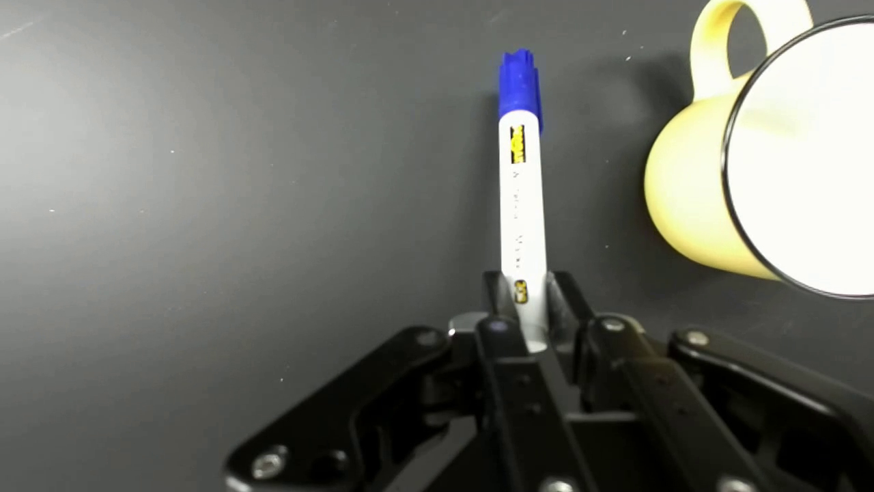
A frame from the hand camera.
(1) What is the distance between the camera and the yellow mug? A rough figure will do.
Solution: 7 in
